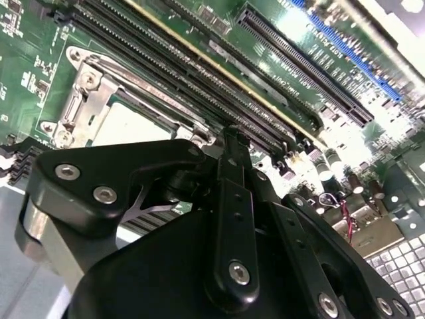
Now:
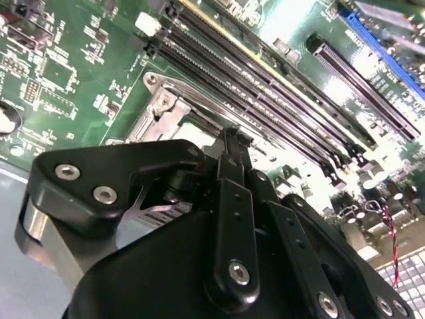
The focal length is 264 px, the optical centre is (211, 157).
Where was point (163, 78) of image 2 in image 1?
[86, 53]
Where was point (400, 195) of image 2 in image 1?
[361, 189]
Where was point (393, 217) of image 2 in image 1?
[354, 214]
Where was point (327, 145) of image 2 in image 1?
[274, 131]
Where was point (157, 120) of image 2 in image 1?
[85, 100]
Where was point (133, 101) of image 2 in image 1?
[61, 79]
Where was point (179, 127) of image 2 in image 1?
[109, 107]
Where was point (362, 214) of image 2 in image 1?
[322, 210]
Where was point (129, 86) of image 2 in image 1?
[54, 63]
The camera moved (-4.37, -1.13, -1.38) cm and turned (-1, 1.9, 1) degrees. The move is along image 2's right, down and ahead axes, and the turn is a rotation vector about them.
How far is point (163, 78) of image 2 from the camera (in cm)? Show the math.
Match in image 1: (86, 53)
Lens distortion: small
With the camera's turn undone = (86, 53) rotated by (1, -1.9, -1) degrees = (72, 48)
Disparity in x = 72 - 163 = -91 px
Pixels from centre = 72 - 211 = -139 px
Depth = (focal length * move right - pixels from centre * move ahead) / disparity = (264 * (-4.37) - (-139) * (-1.38)) / (-91) = (-1153.68 - 191.82) / (-91) = -1345.5 / (-91) = 14.8 cm
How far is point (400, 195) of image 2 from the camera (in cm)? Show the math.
Match in image 1: (361, 189)
Lens distortion: small
With the camera's turn undone = (361, 189) rotated by (1, -1.9, -1) degrees = (350, 181)
Disparity in x = 350 - 400 = -50 px
Pixels from centre = 350 - 211 = 139 px
Depth = (focal length * move right - pixels from centre * move ahead) / disparity = (264 * (-4.37) - 139 * (-1.38)) / (-50) = (-1153.68 - (-191.82)) / (-50) = -961.86 / (-50) = 19.2 cm
